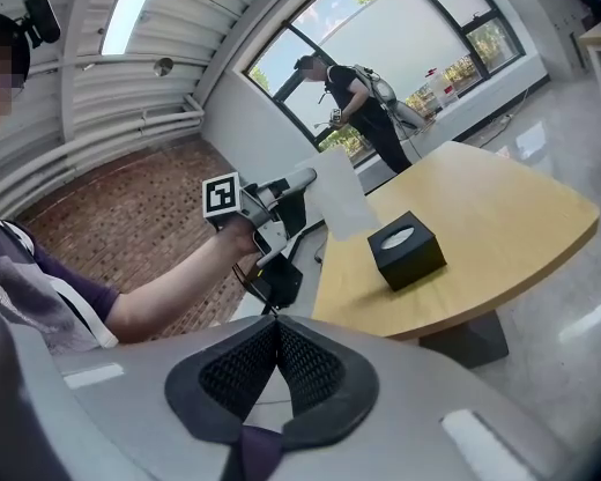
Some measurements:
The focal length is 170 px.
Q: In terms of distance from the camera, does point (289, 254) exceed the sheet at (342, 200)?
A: Yes.
